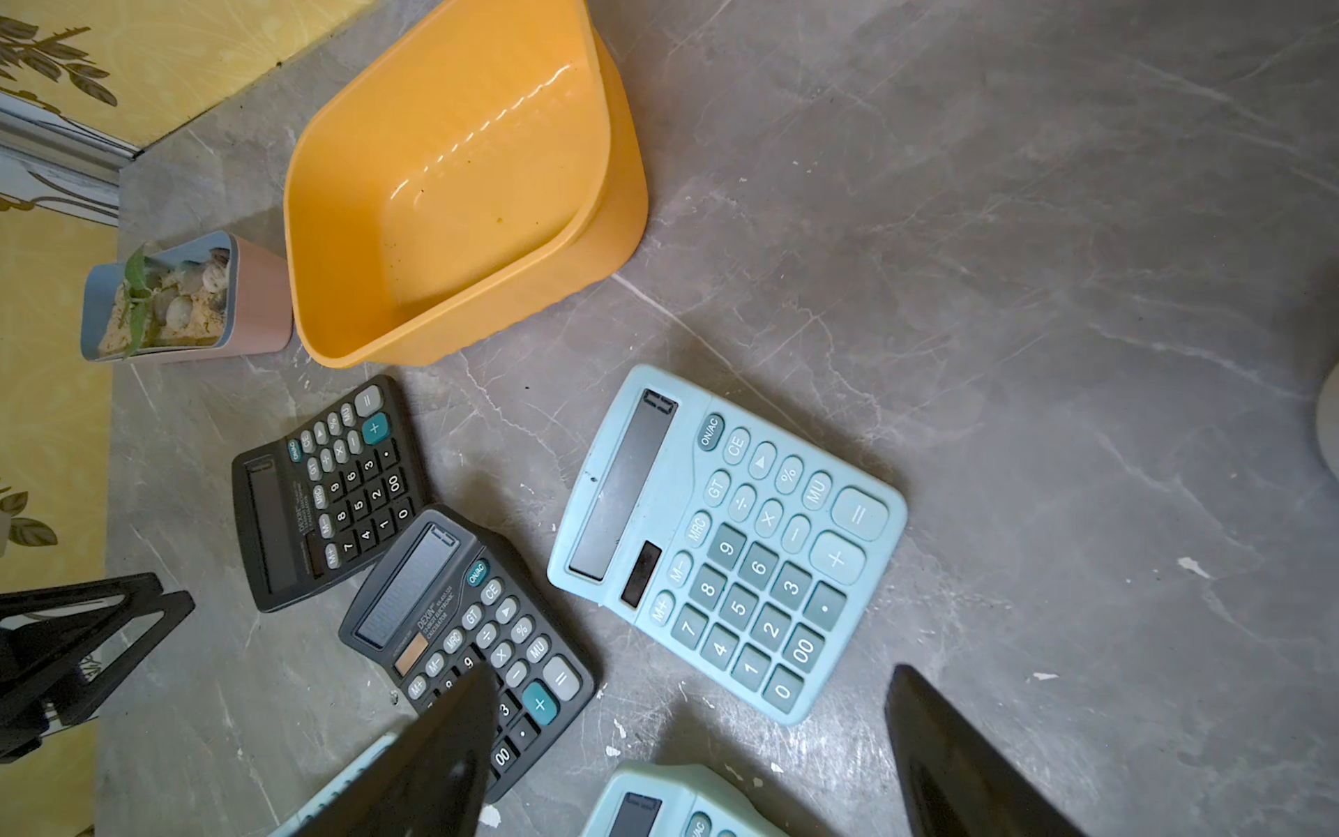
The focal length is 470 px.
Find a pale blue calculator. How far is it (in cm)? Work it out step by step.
Location: (727, 536)
Edge pixels: (582, 470), (860, 617)
Size in pixels = sqrt((860 - 582)**2 + (617 - 470)**2) = 314 px
Physical size ~ 14.8 cm
Depth = focal length * physical size / size in pixels = 470 * 14.8 / 314 = 22.2 cm
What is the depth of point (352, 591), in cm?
37.5
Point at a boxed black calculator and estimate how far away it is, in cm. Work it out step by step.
Location: (448, 614)
Edge pixels: (389, 551), (558, 736)
Size in pixels = sqrt((558 - 389)**2 + (736 - 551)**2) = 251 px
Physical size ~ 14.8 cm
Depth = focal length * physical size / size in pixels = 470 * 14.8 / 251 = 27.7 cm
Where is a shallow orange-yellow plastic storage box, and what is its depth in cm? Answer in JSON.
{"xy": [467, 187], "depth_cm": 34.5}
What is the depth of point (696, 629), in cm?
23.6
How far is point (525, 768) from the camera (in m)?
0.28
